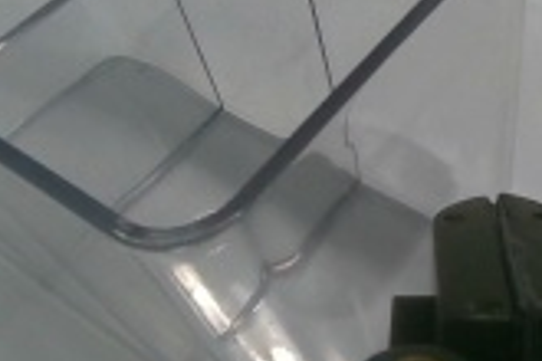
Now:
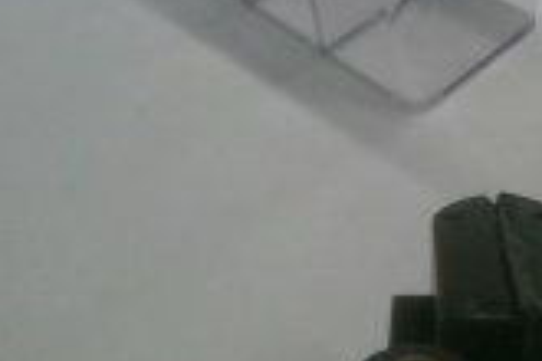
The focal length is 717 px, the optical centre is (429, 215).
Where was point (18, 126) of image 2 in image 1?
out of view
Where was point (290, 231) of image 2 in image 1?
out of view
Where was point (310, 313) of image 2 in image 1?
out of view
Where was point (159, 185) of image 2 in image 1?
out of view
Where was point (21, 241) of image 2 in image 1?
out of view
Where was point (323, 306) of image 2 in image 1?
out of view
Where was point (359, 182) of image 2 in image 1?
out of view
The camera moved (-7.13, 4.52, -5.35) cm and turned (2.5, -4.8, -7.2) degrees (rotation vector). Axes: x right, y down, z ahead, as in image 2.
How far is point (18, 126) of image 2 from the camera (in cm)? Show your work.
Same point in image 1: out of view, so can't triangulate
Estimated depth ≈ 22.1 cm
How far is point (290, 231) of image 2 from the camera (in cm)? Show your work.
Same point in image 1: out of view, so can't triangulate
Estimated depth ≈ 19.1 cm
